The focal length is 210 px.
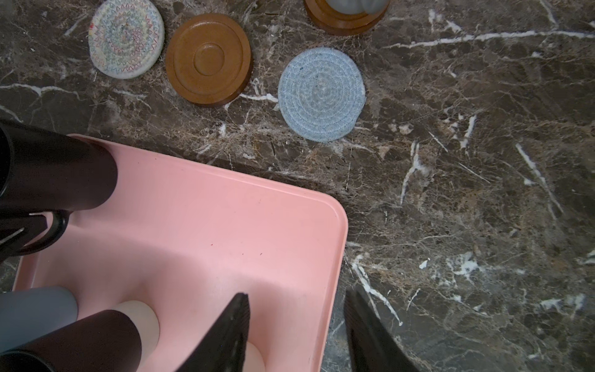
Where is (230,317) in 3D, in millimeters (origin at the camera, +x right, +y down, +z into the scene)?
(-24, 45, 75)

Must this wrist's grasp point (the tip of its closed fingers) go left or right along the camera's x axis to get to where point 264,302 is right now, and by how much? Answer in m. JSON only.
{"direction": "left", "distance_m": 0.038}

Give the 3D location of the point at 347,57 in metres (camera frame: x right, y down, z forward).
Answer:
(0.060, -0.143, 0.250)

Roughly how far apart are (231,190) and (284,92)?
5.05 inches

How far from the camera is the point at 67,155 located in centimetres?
21.0

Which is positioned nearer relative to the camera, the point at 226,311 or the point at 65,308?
the point at 226,311

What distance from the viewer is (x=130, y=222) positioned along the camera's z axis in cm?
26.0

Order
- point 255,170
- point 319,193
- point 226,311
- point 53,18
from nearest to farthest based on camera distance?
point 226,311 → point 319,193 → point 255,170 → point 53,18

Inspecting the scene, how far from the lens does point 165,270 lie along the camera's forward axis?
0.254m

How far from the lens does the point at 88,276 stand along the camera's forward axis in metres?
0.260

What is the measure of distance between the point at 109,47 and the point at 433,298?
1.621ft

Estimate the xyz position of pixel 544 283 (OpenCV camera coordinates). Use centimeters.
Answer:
(27.0, 10.1, 22.7)

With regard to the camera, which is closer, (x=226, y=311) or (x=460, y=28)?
(x=226, y=311)

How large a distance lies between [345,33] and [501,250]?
297 millimetres

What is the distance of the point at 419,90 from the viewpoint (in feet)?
0.816

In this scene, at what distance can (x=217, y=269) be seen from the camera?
9.82 inches

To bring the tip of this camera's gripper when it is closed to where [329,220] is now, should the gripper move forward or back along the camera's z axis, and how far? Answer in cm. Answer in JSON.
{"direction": "forward", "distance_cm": 14.7}

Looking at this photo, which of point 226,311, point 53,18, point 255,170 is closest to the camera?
point 226,311

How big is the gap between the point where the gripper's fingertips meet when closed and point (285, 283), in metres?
0.159

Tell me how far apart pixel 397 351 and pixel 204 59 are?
0.317 metres

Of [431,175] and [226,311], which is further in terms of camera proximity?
[431,175]

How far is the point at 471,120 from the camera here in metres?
0.242

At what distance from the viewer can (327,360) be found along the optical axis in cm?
23.8

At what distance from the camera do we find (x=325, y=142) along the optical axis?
253 mm

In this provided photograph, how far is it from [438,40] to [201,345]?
344 mm

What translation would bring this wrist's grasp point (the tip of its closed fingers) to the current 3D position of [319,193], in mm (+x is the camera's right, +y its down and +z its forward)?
(25, -41, 139)

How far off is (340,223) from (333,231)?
12mm
